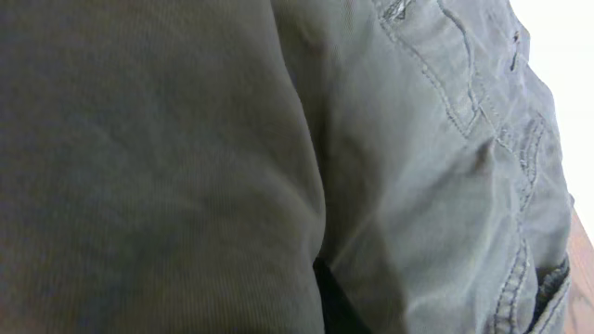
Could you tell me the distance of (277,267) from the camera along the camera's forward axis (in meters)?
0.072

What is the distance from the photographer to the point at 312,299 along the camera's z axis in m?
0.073

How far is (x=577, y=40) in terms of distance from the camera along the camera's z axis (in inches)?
8.21

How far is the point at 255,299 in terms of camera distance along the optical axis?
0.066m
